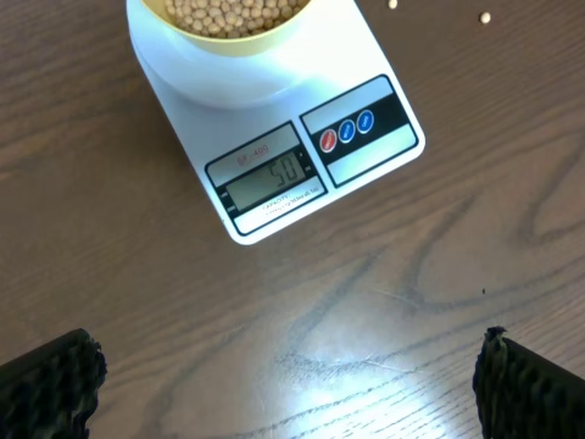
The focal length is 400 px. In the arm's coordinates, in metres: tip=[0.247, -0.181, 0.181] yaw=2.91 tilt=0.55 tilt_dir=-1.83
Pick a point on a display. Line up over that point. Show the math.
Display: at (272, 178)
Where the gripper would land: (288, 291)
Gap right in the picture ≈ -0.011 m
Gap up in the picture ≈ 0.078 m
Picture right, in the arm's axes = (cos(yaw), sin(yaw)) = (cos(2.91), sin(2.91)) = (-0.973, 0.230)
Picture up, in the arm's axes = (-sin(yaw), cos(yaw)) = (-0.230, -0.973)
Move = gap right × picture right + gap up × picture up = -0.011 × (-0.973, 0.230) + 0.078 × (-0.230, -0.973) = (-0.007, -0.078) m
New position = tip + move = (0.247, -0.181) + (-0.007, -0.078) = (0.240, -0.259) m
Distance to move = √((-0.007)² + (-0.078)²) = 0.078 m
Lined up before the move (within 0.02 m)? 0.078 ≥ 0.02, so no
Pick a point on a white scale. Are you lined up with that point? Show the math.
White scale: at (318, 134)
Where the gripper would land: (288, 291)
Gap right in the picture ≈ 0.020 m
Gap up in the picture ≈ 0.107 m
Picture right, in the arm's axes = (cos(yaw), sin(yaw)) = (cos(2.91), sin(2.91)) = (-0.973, 0.230)
Picture up, in the arm's axes = (-sin(yaw), cos(yaw)) = (-0.230, -0.973)
Move = gap right × picture right + gap up × picture up = 0.020 × (-0.973, 0.230) + 0.107 × (-0.230, -0.973) = (-0.044, -0.100) m
New position = tip + move = (0.247, -0.181) + (-0.044, -0.100) = (0.203, -0.281) m
Distance to move = √((-0.044)² + (-0.100)²) = 0.109 m
Lined up (within 0.02 m)? 0.109 ≥ 0.02, so no
